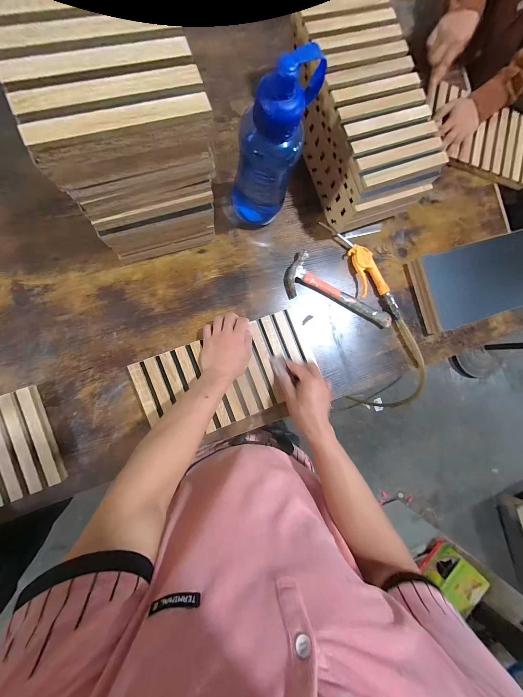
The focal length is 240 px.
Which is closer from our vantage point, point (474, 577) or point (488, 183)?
point (488, 183)

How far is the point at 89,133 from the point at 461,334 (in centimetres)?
80.1

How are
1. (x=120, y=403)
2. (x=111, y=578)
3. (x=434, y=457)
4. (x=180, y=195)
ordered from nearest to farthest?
(x=111, y=578), (x=180, y=195), (x=120, y=403), (x=434, y=457)

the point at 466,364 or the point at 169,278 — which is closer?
the point at 169,278

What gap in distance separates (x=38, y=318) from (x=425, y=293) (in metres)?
0.838

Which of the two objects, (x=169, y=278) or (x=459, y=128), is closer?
(x=169, y=278)

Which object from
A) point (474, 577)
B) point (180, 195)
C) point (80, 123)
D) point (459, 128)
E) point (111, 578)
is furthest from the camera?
point (474, 577)

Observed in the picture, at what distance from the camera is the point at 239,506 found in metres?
0.297

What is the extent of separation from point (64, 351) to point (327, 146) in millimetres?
661

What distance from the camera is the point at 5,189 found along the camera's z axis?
47.2 cm

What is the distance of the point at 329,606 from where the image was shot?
0.646 feet

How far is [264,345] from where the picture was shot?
1.691ft

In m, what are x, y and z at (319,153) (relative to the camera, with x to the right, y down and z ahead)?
(0.124, -0.413, 0.514)

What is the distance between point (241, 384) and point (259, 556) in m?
0.303

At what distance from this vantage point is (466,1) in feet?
1.724

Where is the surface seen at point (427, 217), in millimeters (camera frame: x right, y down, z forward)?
(412, -326, 603)

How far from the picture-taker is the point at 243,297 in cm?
53.9

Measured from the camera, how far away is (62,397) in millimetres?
472

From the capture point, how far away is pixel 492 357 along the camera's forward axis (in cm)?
166.2

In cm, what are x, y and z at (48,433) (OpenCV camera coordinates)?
(-40.2, 16.0, 45.7)

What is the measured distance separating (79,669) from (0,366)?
20.47 inches

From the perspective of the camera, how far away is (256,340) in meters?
0.514

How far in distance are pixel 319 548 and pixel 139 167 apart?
19.41 inches
